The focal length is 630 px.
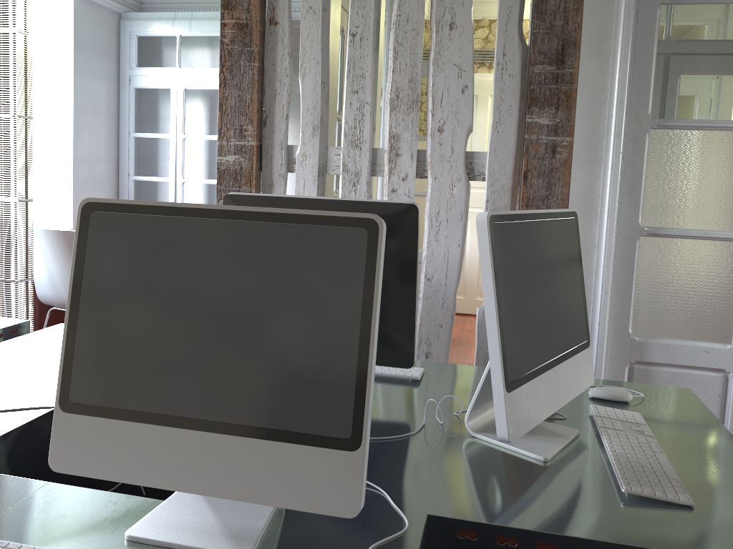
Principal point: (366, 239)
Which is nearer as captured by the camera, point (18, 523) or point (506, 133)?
point (18, 523)

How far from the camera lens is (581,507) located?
1065 millimetres

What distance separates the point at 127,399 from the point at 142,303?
14 cm

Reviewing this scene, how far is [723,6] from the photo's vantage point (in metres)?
2.33

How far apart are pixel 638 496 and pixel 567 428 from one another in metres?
0.28

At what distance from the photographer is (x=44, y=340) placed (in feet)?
6.30

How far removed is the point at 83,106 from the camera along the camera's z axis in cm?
583

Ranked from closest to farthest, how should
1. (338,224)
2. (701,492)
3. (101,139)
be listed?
1. (338,224)
2. (701,492)
3. (101,139)

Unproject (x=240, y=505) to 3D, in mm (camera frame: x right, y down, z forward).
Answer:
(-199, 422, 1003)

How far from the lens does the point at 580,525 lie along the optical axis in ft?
3.31

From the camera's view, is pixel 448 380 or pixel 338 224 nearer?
pixel 338 224

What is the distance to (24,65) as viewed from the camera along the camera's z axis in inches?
119

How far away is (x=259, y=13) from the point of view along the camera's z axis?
8.65 feet

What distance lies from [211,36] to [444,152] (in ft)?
15.3

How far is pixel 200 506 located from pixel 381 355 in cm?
65

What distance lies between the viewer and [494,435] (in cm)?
133

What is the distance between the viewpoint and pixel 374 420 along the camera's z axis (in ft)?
4.61

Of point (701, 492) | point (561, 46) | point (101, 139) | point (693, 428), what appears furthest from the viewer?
point (101, 139)

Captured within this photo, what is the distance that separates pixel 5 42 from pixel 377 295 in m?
2.89

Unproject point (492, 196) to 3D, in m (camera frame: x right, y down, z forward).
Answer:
(0.51, -0.17, 2.54)

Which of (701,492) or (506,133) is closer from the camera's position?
(701,492)

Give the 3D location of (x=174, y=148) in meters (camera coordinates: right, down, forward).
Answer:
(-1.90, -0.90, 6.26)

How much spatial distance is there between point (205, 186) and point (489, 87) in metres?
3.03
